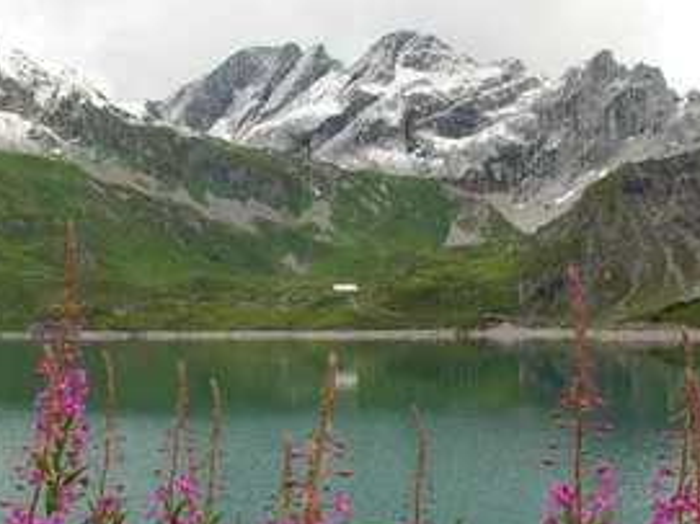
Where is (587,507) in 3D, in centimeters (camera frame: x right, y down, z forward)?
(166, 172, 624)

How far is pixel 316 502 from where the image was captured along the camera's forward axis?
3.65 meters

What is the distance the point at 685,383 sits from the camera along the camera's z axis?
6124 mm

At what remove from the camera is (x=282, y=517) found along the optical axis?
17.4ft

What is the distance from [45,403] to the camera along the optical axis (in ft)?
16.3

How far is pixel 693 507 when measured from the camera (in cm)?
623

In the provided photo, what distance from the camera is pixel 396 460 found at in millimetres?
77702

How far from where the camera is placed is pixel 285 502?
5014mm

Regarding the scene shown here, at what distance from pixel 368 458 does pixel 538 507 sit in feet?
71.7

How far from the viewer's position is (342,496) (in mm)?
5006

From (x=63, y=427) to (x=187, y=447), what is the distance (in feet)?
14.4

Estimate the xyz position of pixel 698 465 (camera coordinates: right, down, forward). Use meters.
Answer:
(2.43, 1.43, 6.22)

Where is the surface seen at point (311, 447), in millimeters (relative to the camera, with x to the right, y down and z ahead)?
(-156, 773, 3739)

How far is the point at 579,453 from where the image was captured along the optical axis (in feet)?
19.6
